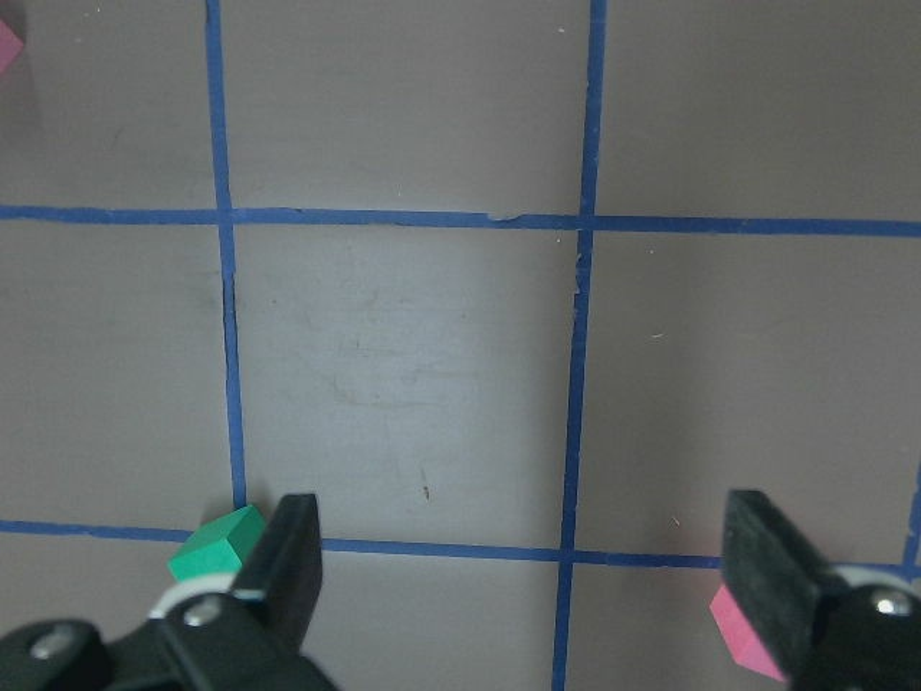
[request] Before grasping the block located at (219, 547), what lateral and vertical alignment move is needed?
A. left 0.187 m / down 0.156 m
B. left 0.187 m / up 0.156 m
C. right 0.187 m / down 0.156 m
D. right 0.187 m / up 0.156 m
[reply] A.
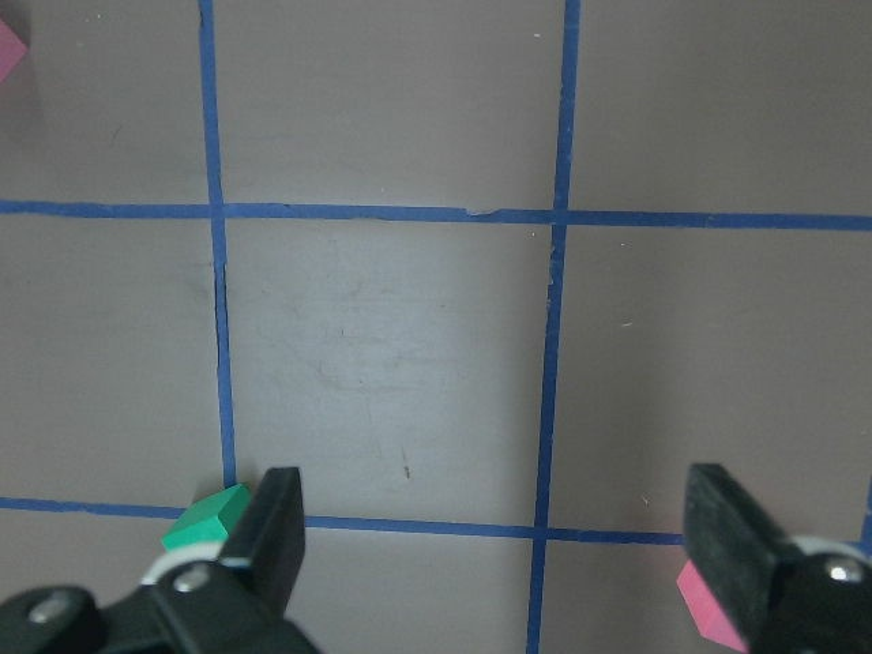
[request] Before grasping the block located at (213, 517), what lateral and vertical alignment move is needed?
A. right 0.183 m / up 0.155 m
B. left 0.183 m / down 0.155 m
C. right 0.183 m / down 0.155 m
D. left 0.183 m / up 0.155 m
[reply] B.
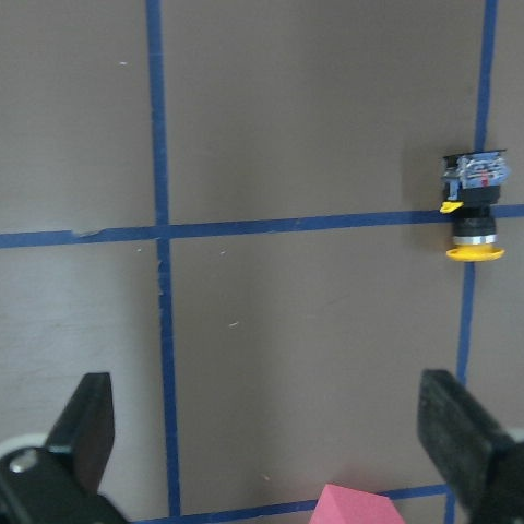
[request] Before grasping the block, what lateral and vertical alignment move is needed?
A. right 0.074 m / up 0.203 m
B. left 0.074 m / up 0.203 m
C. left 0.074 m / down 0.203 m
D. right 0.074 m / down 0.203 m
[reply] D.
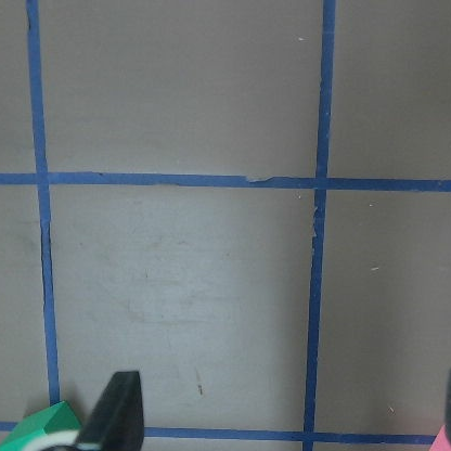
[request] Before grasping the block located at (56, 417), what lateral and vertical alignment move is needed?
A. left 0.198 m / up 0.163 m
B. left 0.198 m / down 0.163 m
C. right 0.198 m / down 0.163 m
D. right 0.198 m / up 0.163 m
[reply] B.
